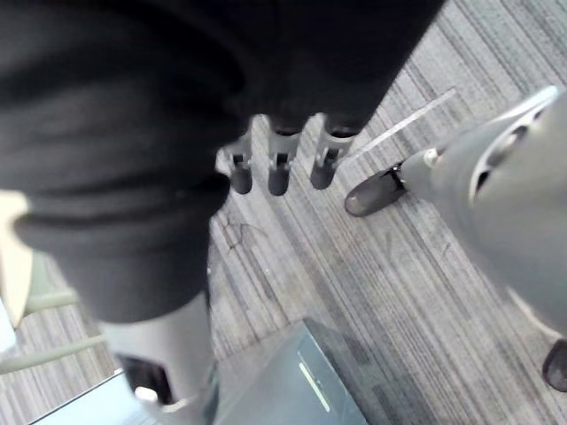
Of point <330, 240> and point <158, 374>, the one nearer the lens is point <158, 374>.
When point <382, 289> and point <368, 113> are compared by camera distance, the farther is point <382, 289>.
Seen from the camera, of point <265, 95> and point <365, 393> the further one is point <365, 393>.
From the lens, point <318, 309> is about 62.2 centimetres away.
Measured point to point, point <265, 95> and point <158, 374> are 7.9 centimetres apart.
